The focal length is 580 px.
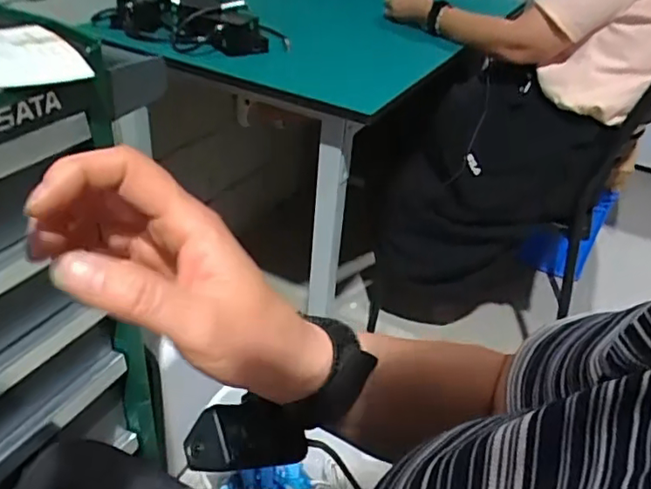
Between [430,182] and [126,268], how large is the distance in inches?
42.99

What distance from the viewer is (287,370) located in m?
0.266

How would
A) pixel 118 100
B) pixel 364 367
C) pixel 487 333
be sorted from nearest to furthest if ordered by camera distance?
pixel 364 367
pixel 118 100
pixel 487 333

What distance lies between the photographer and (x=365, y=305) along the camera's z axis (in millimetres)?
1629

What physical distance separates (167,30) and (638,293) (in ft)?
5.378

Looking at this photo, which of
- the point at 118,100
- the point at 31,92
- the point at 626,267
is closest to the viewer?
the point at 31,92

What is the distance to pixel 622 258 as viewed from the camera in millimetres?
1890

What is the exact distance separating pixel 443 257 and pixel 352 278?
416 mm

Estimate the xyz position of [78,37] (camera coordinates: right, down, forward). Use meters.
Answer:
(-0.241, -0.202, 0.569)

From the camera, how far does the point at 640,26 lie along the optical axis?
0.947m

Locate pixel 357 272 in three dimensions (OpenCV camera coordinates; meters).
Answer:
(0.089, 0.077, 1.626)

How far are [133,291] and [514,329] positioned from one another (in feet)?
4.827

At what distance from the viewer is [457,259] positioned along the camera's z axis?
124.1 centimetres

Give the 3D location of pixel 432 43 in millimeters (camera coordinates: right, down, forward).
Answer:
(209, -393, 1137)

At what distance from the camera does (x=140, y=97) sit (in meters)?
0.712

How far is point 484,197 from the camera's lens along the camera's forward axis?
112.5 cm

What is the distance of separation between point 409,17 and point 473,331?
819 millimetres

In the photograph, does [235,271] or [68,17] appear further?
[68,17]

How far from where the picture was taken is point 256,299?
256 mm

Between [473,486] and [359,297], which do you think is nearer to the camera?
[473,486]

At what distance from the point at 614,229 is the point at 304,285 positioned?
3.461 feet

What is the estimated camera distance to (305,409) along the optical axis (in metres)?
0.299

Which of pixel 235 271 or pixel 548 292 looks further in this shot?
pixel 548 292
